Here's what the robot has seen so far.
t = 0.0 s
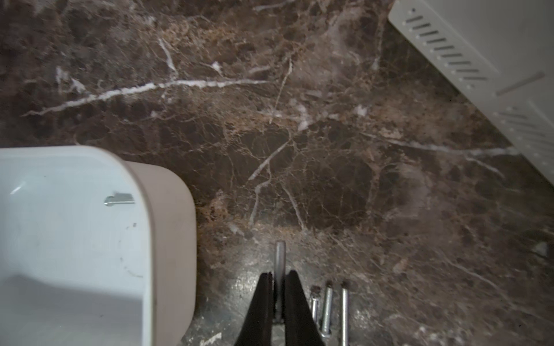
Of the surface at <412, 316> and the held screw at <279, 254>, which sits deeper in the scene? The surface at <412, 316>
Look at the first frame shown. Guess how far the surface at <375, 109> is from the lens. Roughly 14.4 cm
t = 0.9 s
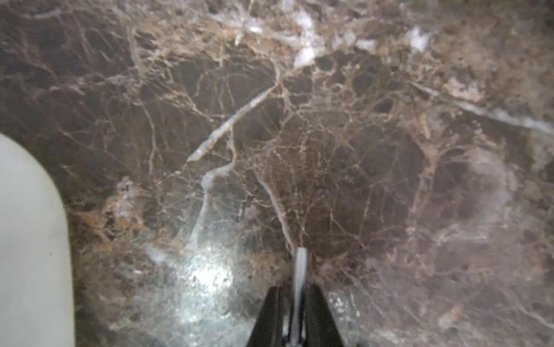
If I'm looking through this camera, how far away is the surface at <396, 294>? Roughly 10.3 cm
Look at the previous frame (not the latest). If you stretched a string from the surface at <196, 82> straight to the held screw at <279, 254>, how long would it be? Roughly 15.3 cm
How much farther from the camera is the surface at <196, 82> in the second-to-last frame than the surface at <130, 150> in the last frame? 7.1 cm
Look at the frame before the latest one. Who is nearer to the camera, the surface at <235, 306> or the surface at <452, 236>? The surface at <452, 236>
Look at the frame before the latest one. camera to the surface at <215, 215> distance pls Roughly 16.8 cm
